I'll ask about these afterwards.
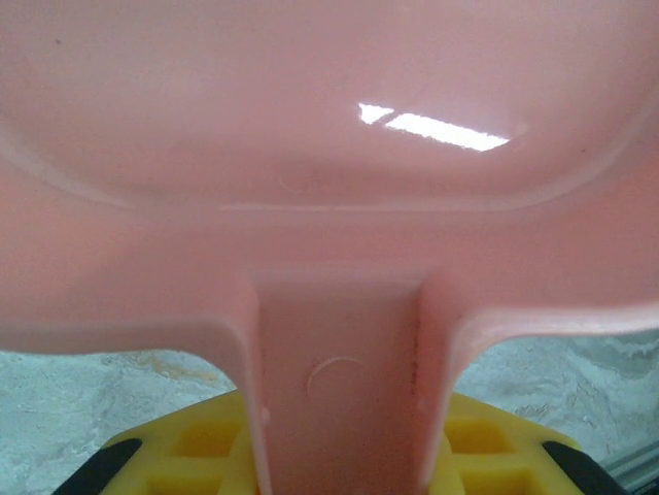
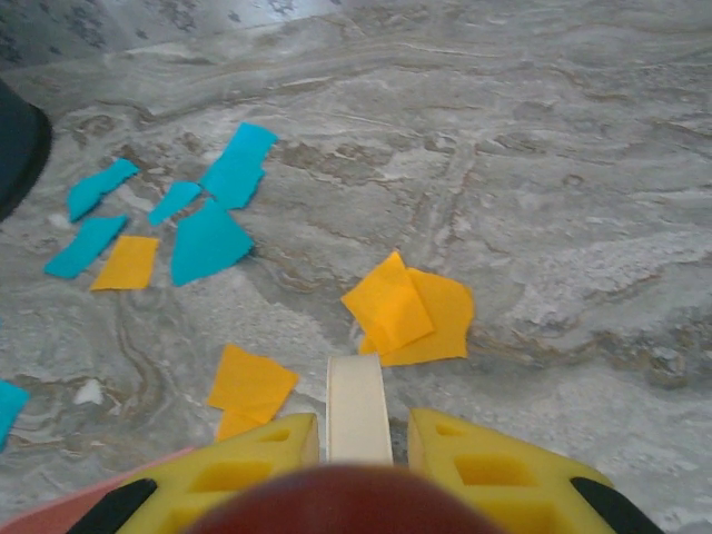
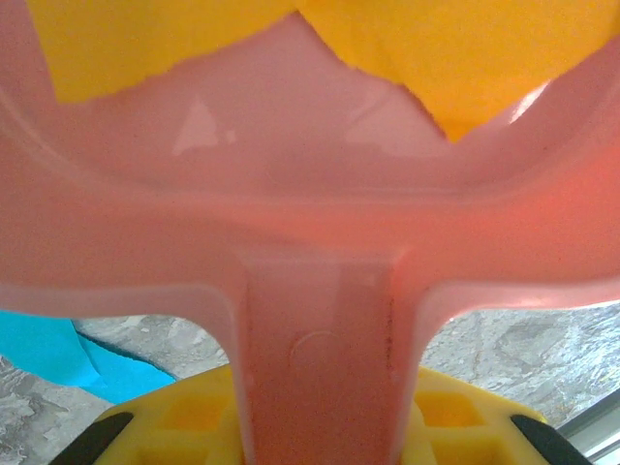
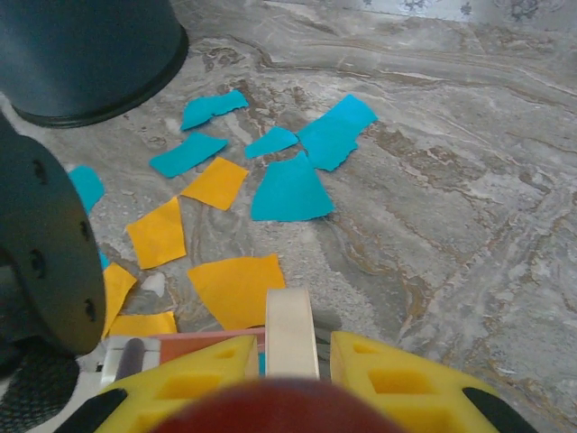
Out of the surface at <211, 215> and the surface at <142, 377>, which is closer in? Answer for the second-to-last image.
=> The surface at <211, 215>, I think.
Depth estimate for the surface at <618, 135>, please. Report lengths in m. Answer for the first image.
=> Roughly 0.07 m.
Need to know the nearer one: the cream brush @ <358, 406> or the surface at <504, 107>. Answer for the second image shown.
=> The cream brush @ <358, 406> is closer.
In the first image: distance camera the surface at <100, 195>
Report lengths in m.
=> Somewhere near 0.07 m.
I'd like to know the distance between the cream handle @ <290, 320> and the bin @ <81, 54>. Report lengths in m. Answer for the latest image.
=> Around 0.37 m.
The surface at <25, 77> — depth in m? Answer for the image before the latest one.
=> 0.07 m, roughly.
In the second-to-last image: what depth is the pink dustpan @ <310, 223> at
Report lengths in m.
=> It's roughly 0.07 m from the lens.
